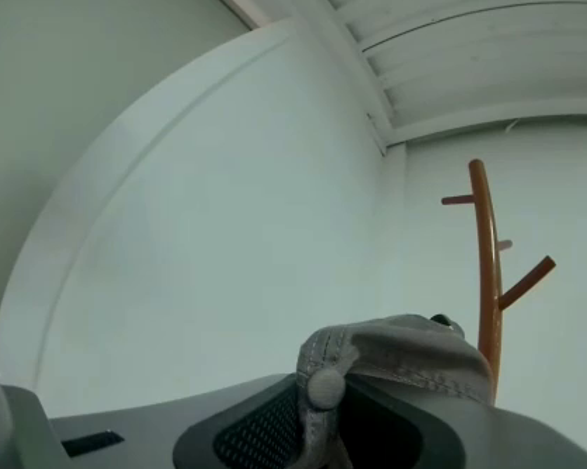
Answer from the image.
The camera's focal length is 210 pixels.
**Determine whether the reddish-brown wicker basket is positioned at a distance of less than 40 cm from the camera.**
not in view

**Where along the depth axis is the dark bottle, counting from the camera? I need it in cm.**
not in this picture

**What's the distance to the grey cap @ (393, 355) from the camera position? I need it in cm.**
9.0

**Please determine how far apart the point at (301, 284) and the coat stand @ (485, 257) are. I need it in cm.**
53.5

